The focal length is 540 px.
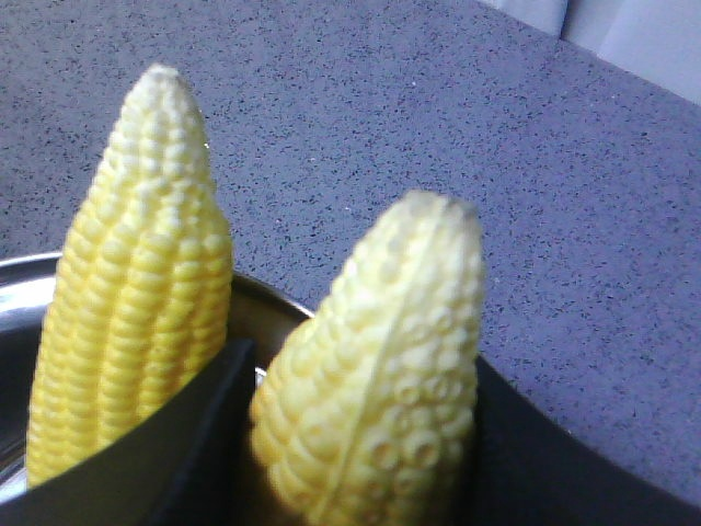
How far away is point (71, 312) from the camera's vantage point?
0.102 m

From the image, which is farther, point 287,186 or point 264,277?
point 287,186

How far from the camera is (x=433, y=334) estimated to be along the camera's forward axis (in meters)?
0.078

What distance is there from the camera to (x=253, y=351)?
0.362 ft

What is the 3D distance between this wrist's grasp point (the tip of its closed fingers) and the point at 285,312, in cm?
5.7

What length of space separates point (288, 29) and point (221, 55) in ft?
0.189

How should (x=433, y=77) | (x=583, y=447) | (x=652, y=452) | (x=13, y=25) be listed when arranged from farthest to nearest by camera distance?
(x=13, y=25), (x=433, y=77), (x=652, y=452), (x=583, y=447)

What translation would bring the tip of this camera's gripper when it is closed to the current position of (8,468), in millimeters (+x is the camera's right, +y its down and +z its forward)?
(-126, 52, 79)

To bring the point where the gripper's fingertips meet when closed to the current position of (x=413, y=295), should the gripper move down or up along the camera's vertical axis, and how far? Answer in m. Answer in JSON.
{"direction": "up", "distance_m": 0.023}

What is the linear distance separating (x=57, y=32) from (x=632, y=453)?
49.2 centimetres

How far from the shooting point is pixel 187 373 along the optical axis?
0.342ft

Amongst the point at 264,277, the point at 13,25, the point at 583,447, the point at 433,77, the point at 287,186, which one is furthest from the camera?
the point at 13,25

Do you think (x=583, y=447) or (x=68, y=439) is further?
(x=68, y=439)

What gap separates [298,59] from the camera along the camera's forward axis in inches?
16.28

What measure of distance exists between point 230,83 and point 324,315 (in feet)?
1.154

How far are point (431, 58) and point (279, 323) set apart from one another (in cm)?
29.9

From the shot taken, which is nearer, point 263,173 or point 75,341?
point 75,341

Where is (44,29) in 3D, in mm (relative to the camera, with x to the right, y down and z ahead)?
(-249, -176, 441)

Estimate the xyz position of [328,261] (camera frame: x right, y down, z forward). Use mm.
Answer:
(-15, 9, 321)

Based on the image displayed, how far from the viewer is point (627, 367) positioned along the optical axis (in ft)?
0.935

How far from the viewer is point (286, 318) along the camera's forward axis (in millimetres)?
173

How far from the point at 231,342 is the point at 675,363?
263 millimetres

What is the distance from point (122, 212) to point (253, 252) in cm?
23.2

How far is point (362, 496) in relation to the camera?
8.2cm

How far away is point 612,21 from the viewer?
1.246 ft

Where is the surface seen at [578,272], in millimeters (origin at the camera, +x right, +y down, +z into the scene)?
(129, 15, 313)

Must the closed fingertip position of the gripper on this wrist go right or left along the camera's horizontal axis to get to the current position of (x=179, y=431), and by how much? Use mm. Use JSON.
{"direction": "left", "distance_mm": 27}
